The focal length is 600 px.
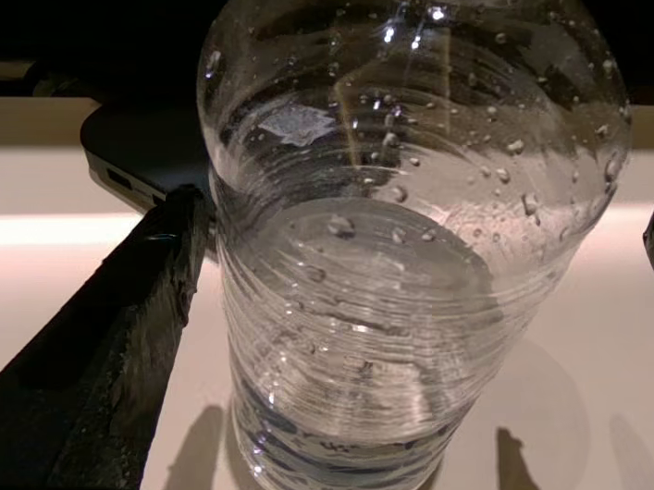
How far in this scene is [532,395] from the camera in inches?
7.82

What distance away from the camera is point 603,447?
0.189 meters

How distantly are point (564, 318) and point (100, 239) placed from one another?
0.180 metres

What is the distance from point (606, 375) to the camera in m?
0.205

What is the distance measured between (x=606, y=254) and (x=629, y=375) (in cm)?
5.7

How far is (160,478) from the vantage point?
183mm

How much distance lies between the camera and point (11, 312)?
209mm

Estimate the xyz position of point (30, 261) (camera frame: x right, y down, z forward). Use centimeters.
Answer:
(-10.8, 0.6, 22.5)

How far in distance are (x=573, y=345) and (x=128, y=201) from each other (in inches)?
7.28

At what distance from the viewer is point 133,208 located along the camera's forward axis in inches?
9.84

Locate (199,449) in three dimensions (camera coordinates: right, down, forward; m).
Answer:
(-0.039, 0.063, 0.187)

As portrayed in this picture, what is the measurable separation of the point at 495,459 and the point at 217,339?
0.333 ft

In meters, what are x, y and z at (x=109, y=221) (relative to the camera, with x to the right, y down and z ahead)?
(-0.086, -0.009, 0.244)

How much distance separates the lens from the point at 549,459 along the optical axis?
0.185 m

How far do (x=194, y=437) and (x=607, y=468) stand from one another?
0.132 metres

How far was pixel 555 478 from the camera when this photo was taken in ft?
0.596

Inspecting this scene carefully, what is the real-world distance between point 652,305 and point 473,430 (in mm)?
95

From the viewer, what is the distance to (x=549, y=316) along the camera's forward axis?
220 millimetres
